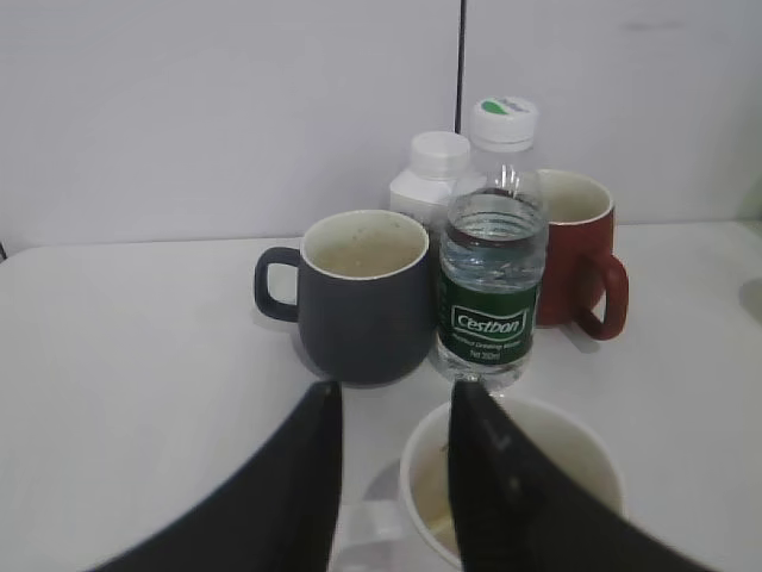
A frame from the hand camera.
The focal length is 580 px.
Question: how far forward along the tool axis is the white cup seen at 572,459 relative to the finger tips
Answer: Around 3.6 inches to go.

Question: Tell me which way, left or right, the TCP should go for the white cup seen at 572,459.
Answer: Right, no doubt.

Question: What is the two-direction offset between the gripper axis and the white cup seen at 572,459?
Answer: It's 2.9 inches right and 3.3 inches down.

